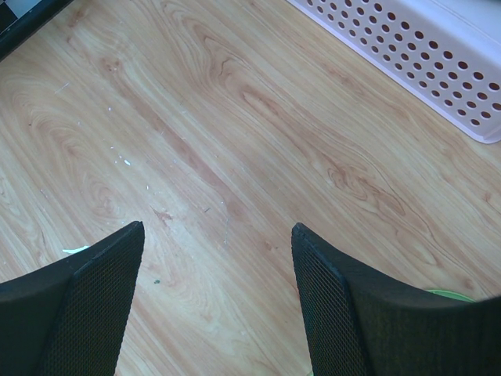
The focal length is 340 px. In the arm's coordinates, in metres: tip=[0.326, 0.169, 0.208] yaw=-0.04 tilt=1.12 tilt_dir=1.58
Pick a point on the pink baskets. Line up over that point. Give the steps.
Pink baskets: at (441, 70)
Spot straight below the gripper: (245, 253)
Gap right in the picture ≈ 0.181 m
Gap up in the picture ≈ 0.155 m
Picture right, in the arm's axes = (cos(yaw), sin(yaw)) = (cos(-0.04), sin(-0.04)) = (0.999, -0.040)
Picture up, in the arm's axes = (-sin(yaw), cos(yaw)) = (0.040, 0.999)
Move = gap right × picture right + gap up × picture up = 0.181 × (0.999, -0.040) + 0.155 × (0.040, 0.999) = (0.187, 0.148) m
Goal = tip + move = (0.326, 0.169) + (0.187, 0.148) = (0.513, 0.317) m
Length of the move = √(0.187² + 0.148²) = 0.238 m
Already lined up (within 0.02 m)? 0.238 ≥ 0.02, so no
